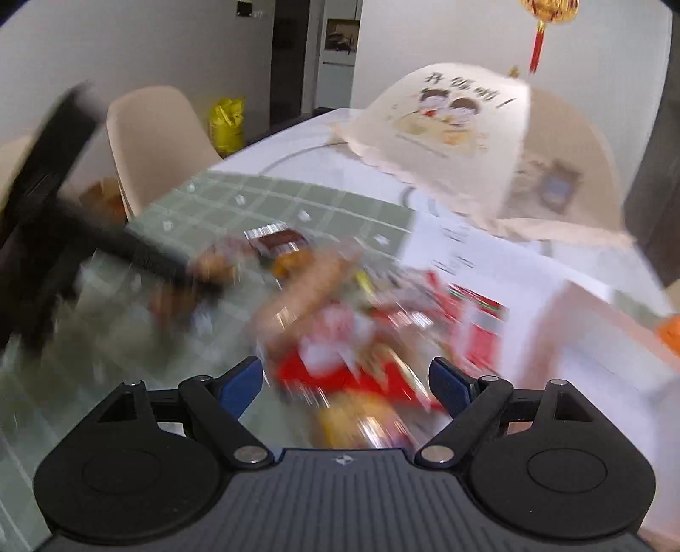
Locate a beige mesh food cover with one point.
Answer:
(459, 127)

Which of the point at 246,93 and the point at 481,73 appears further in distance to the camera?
the point at 246,93

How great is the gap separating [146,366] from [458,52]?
1855 mm

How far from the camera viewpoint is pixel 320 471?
0.171 feet

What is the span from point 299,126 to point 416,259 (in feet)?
1.821

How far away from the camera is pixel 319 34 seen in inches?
118.21

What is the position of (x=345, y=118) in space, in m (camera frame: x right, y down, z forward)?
(0.001, -0.481, 0.808)

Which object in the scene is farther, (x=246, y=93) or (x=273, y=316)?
(x=246, y=93)

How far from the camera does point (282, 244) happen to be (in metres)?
0.319

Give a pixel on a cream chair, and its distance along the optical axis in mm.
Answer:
(157,140), 802 mm

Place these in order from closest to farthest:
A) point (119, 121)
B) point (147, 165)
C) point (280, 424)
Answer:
point (280, 424) < point (119, 121) < point (147, 165)

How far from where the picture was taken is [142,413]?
0.064m

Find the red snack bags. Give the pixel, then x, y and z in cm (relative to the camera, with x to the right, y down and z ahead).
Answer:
(340,364), at (-0.3, 5.1, 20.6)

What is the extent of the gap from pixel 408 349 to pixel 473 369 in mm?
63

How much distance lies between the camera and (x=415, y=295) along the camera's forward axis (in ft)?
0.859

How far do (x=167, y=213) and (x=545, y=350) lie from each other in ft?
1.446

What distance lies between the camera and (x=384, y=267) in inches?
12.83

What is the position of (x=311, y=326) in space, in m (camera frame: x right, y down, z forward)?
(-0.024, 0.028, 0.228)

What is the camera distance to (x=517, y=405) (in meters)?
0.079

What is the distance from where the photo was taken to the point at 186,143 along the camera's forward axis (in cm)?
91.6
